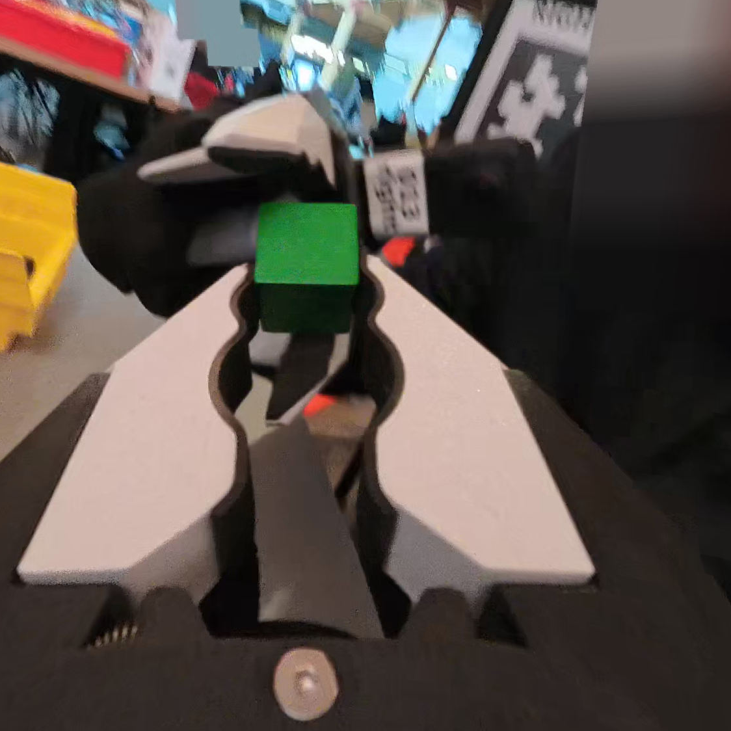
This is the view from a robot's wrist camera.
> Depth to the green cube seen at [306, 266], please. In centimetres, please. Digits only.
12.2
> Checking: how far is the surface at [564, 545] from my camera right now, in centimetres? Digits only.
7.1
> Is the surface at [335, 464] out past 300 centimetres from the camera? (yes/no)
no
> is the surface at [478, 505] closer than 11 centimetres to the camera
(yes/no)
yes
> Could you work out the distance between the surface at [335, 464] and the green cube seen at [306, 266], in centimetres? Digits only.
168.6
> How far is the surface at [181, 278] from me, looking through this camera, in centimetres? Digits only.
20.9
